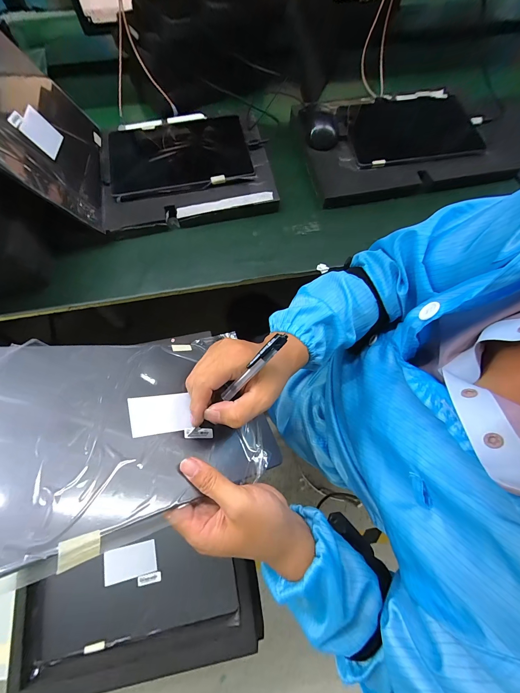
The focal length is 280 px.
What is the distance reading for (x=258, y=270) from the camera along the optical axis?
1.531 ft

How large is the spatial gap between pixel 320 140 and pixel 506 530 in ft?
2.037

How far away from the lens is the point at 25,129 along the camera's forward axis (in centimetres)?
38.7

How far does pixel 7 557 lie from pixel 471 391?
34.6 centimetres

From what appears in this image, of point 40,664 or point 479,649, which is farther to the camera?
point 40,664

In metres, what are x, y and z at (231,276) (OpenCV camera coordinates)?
(-0.049, -0.119, 0.469)

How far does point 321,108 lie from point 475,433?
61.8 cm

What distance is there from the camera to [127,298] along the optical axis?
17.91 inches

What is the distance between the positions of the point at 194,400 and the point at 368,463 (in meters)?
0.204

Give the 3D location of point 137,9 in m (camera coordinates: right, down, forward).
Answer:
(-0.215, -0.594, 0.486)

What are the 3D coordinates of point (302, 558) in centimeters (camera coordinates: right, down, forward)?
(3.7, 18.6, 24.2)

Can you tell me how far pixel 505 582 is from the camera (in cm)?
17.6

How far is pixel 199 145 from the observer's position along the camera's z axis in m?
0.522

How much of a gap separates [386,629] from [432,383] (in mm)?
216

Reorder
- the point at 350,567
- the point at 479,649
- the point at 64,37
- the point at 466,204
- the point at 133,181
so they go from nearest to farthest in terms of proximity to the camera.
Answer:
the point at 479,649, the point at 350,567, the point at 466,204, the point at 133,181, the point at 64,37

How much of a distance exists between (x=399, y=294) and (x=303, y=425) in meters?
0.280

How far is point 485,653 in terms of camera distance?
0.521 feet

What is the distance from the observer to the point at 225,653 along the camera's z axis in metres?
0.324

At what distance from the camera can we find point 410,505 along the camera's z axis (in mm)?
247

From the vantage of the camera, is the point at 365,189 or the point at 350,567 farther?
the point at 365,189

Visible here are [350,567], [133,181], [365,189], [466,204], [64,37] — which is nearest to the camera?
[350,567]

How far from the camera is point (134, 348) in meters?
0.302
